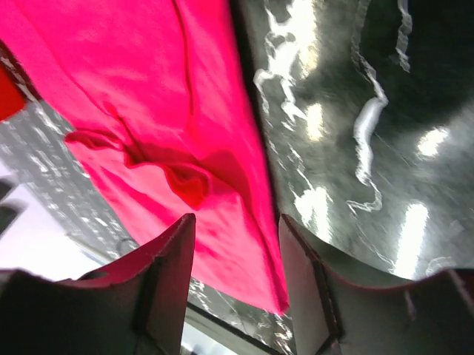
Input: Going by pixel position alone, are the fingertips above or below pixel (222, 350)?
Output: above
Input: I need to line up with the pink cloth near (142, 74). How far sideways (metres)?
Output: 0.057 left
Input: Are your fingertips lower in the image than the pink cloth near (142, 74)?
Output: yes
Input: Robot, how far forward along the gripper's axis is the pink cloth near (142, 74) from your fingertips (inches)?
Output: 3.2
